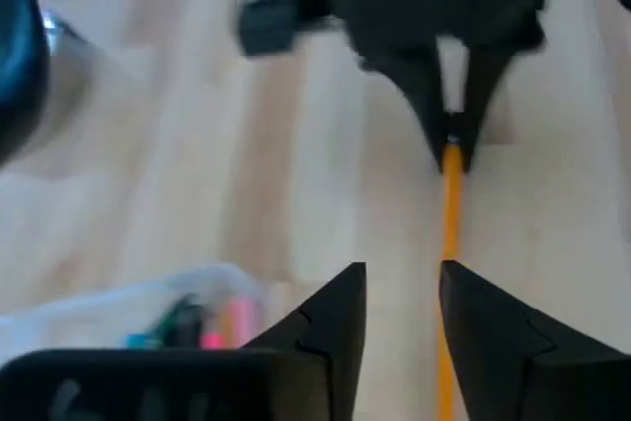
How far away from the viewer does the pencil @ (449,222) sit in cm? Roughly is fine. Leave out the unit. 20
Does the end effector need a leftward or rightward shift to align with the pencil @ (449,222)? right
